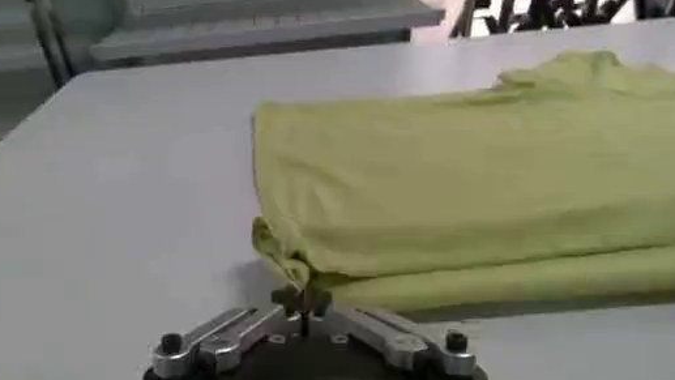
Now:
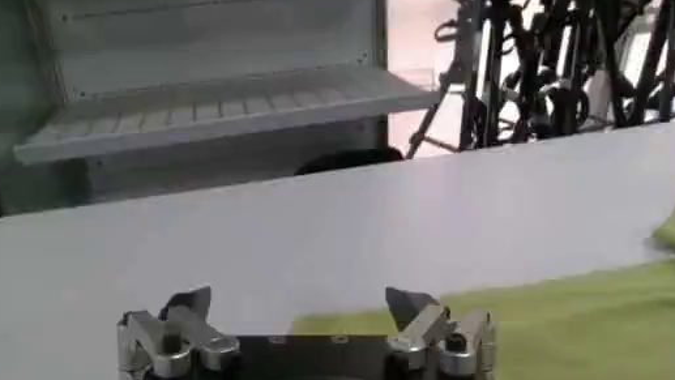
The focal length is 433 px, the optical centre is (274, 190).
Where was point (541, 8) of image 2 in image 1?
out of view
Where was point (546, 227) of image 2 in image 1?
[435, 77]
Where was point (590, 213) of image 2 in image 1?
[471, 70]
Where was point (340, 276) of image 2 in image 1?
[292, 95]
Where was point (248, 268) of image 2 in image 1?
[240, 91]
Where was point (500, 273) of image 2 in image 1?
[387, 94]
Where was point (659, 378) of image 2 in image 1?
[435, 127]
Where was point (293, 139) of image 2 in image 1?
hidden
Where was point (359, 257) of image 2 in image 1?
[308, 88]
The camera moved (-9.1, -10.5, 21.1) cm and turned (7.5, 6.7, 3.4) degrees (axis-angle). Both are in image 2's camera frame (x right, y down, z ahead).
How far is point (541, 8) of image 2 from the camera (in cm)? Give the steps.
In image 1: out of view, so can't triangulate
Depth by eye ≈ 97.7 cm
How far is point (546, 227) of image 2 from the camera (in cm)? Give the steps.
In image 1: (435, 77)
Lens distortion: small
Without the rotation = (435, 77) rotated by (-7.5, -6.7, -3.4) degrees = (371, 131)
Shift in x = 371 - 546 = -175 px
Pixels from centre = 371 - 274 = 97 px
Depth = (focal length × move right - pixels from centre × move ahead) / shift = (433 × (-9.1) - 97 × 21.1) / (-175) = (-3940.3 - 2046.7) / (-175) = -5987 / (-175) = 34.2 cm
